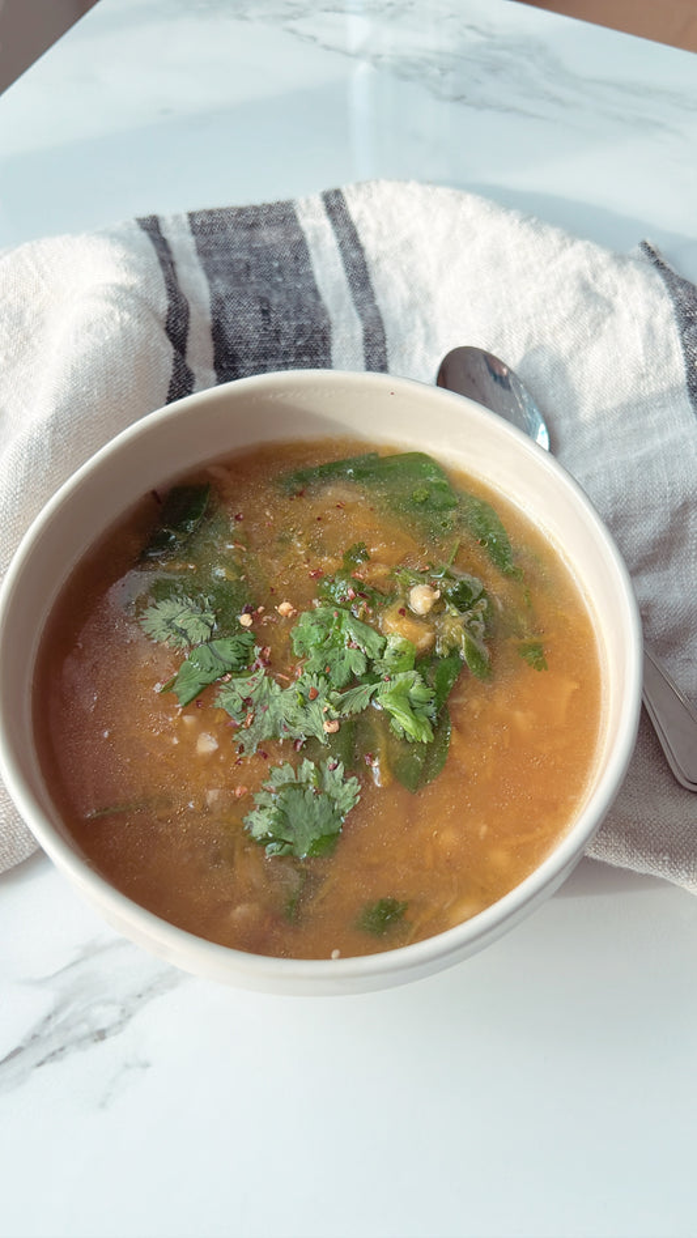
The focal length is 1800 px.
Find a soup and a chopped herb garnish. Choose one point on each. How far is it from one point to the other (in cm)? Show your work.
Soup: at (321, 700), depth ≈ 40.8 cm
Chopped herb garnish: at (302, 808), depth ≈ 39.5 cm
Difference across the image ≈ 2.4 cm
Depth difference = 40.8 - 39.5 = 1.3 cm
Distance = √(difference across the image² + depth difference²) = √(2.4² + 1.3²) = 2.7 cm
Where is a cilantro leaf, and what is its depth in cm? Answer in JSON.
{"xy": [277, 709], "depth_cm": 40.7}
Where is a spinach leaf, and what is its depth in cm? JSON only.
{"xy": [417, 498], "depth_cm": 43.9}
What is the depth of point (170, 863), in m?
0.39
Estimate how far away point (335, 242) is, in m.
0.53
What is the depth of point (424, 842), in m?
0.39
